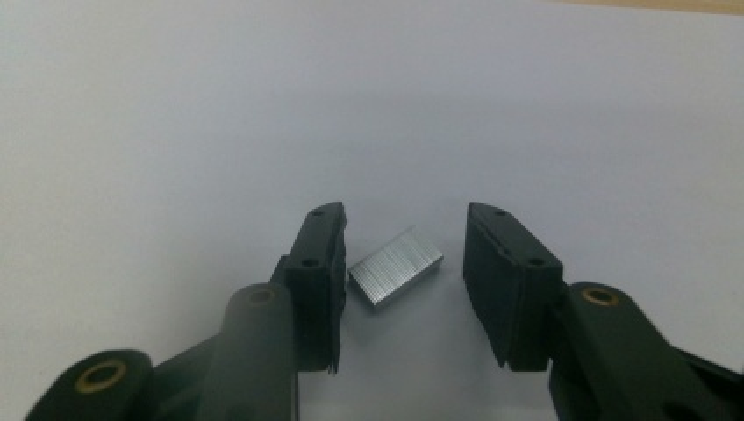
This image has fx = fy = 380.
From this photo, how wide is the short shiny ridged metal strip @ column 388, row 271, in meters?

0.012

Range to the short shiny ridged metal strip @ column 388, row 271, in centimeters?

10.4

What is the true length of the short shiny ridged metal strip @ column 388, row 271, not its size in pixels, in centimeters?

2.4

